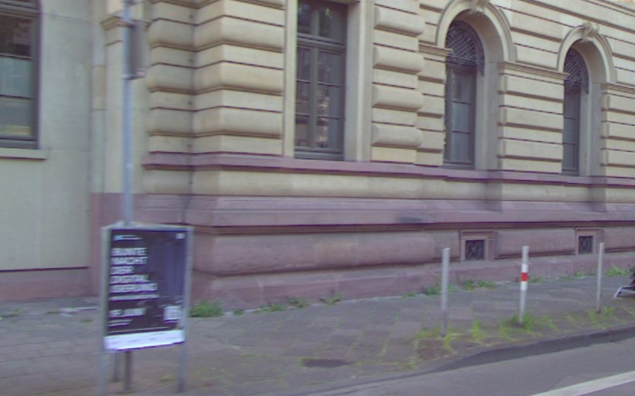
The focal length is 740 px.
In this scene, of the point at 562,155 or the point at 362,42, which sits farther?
the point at 562,155

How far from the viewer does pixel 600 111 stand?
1437cm

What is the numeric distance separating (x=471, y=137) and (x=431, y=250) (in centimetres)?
293

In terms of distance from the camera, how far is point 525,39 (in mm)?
12735

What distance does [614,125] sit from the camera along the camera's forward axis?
46.6 ft

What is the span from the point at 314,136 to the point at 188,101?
3314 millimetres

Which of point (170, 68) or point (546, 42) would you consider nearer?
point (170, 68)

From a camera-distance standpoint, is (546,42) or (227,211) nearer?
(227,211)

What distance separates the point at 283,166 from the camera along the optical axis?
9.58 meters

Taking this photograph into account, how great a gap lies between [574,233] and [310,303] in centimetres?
625

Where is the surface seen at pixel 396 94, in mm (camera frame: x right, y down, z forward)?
(1138, -1427, 10576)

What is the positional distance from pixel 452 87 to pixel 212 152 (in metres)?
5.68

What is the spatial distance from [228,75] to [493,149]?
552 cm

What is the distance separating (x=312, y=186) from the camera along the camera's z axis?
32.2 feet

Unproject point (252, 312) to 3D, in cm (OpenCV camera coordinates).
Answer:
(-74, 128, 876)

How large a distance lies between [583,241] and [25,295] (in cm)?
967

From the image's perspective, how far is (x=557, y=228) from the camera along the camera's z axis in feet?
42.9

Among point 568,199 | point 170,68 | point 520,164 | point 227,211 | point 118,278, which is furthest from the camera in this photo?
point 568,199

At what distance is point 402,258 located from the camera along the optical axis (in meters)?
10.6

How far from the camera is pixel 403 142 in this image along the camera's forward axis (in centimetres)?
1076

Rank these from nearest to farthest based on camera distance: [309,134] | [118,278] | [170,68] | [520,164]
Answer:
[118,278] → [170,68] → [309,134] → [520,164]

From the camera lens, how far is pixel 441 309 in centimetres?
917

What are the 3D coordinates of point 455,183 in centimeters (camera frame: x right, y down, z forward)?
(232, -23, 1222)
